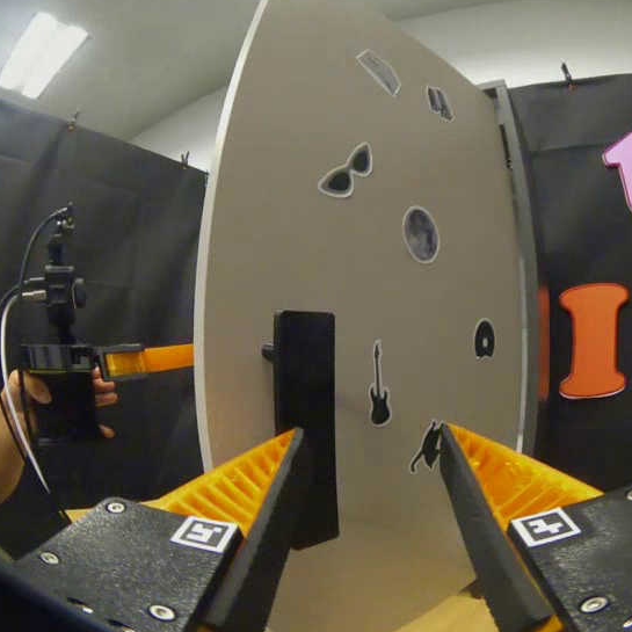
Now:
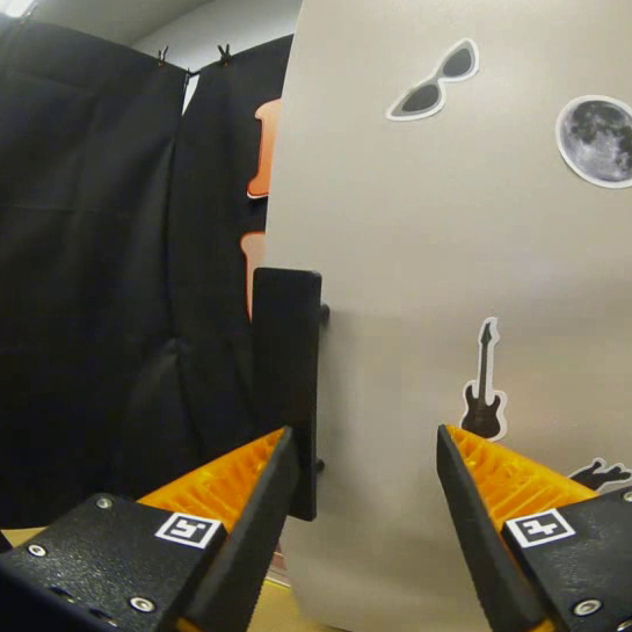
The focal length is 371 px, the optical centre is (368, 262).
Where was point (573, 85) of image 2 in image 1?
[402, 197]
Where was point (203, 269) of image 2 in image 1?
hidden
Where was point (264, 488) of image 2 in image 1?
on the gripper
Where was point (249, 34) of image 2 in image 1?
hidden
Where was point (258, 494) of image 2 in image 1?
on the gripper
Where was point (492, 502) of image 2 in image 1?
on the gripper
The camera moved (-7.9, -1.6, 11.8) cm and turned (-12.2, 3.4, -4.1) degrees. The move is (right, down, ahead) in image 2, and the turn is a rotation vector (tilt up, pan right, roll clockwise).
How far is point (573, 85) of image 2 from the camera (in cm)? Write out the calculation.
In image 1: (402, 197)
Lens distortion: too large to triangulate
Depth by eye: about 13.5 cm
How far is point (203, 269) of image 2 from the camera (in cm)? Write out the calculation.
In image 1: hidden, so can't triangulate
Depth by eye: about 76.6 cm
